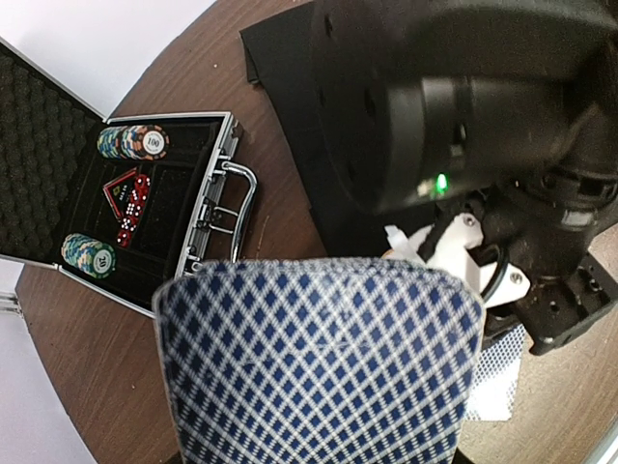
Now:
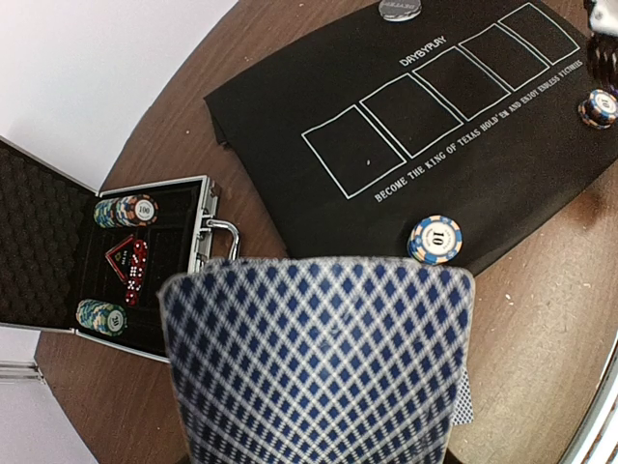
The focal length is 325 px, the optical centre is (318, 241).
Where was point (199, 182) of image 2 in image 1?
[220, 118]
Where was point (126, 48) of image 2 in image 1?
out of view
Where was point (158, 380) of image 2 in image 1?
[140, 333]
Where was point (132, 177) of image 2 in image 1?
[147, 106]
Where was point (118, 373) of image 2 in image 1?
[98, 319]
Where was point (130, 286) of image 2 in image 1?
[125, 225]
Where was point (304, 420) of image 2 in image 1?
moved
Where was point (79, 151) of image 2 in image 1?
[93, 72]
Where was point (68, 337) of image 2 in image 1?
[51, 273]
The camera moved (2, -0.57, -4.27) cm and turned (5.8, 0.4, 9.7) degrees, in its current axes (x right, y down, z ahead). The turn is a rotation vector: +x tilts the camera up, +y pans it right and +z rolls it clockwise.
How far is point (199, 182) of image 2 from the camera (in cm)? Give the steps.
Match in image 1: (220, 118)
Lens distortion: too large to triangulate
Depth by eye ≈ 34.6 cm
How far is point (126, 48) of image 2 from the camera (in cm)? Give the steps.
Match in image 1: out of view, so can't triangulate
Depth by eye ≈ 38.5 cm
